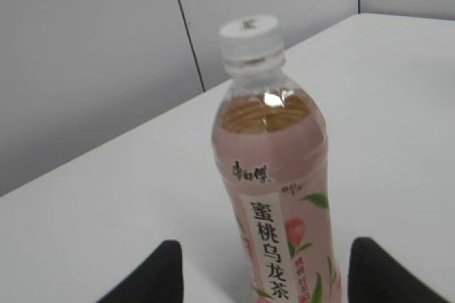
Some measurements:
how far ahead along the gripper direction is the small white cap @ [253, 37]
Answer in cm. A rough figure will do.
8
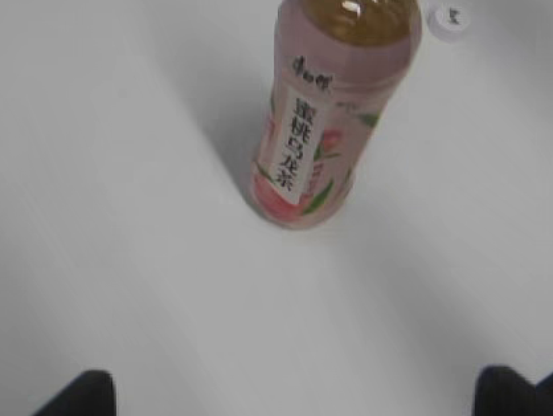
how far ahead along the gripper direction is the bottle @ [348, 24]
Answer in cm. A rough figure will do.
17
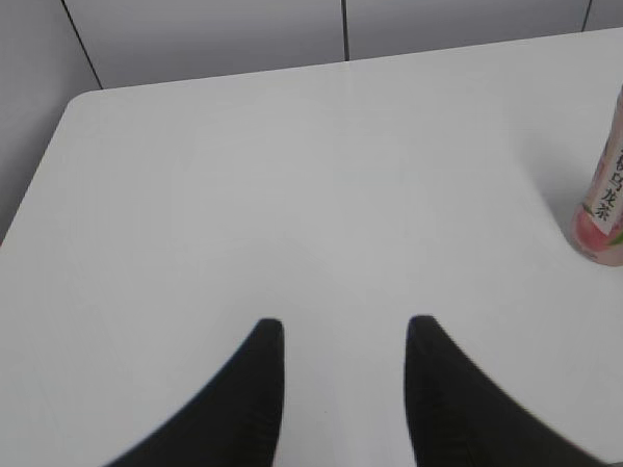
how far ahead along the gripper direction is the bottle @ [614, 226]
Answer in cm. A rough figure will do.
28
